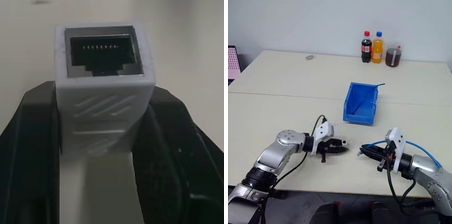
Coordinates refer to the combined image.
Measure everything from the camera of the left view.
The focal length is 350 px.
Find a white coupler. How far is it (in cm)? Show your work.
Pixel: (101, 78)
Edge pixels: (56, 93), (153, 87)
Apparent size = √((153 − 56)² + (93 − 87)²) = 97 px
Actual size ≈ 2.0 cm
Depth = focal length × actual size ÷ apparent size = 350 × 2.0 ÷ 97 = 7.2 cm
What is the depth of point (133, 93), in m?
0.07
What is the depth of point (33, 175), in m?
0.06
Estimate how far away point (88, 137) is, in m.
0.09
